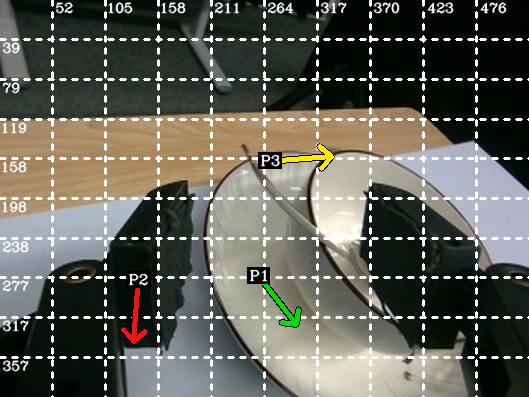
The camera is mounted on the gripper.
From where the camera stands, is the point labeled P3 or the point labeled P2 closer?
The point labeled P2
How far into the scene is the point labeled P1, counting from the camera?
19.9 cm
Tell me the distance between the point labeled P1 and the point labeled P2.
13.7 cm
